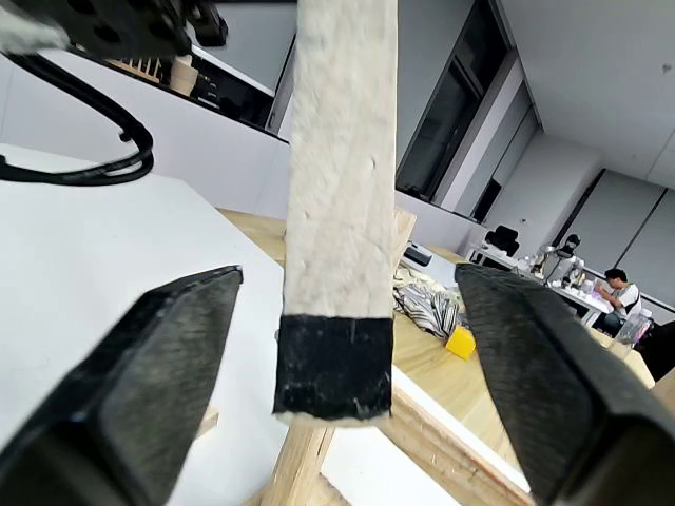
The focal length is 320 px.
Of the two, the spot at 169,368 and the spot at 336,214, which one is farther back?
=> The spot at 336,214
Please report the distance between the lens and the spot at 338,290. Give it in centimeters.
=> ~8.5 cm
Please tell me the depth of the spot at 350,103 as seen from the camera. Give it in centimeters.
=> ~9.6 cm
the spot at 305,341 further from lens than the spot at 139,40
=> No
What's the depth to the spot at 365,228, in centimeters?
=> ~8.9 cm
